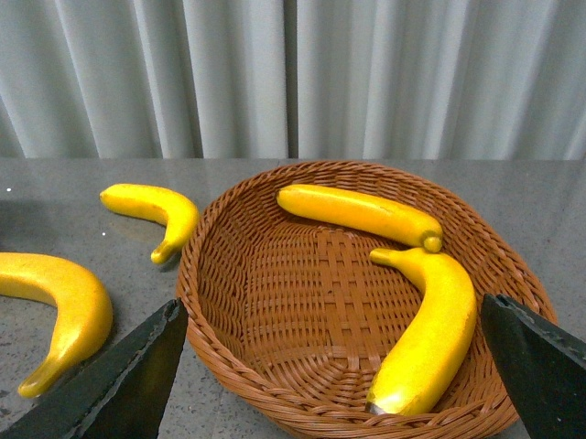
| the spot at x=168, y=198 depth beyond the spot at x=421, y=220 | 90 mm. |
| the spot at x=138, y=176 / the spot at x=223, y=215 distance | 314 mm. |
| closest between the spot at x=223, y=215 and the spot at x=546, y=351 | The spot at x=546, y=351. |
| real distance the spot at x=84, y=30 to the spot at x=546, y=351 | 709 mm. |
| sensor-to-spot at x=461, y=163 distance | 642 mm. |
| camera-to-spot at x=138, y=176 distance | 599 mm. |
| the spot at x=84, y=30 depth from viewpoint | 571 mm. |
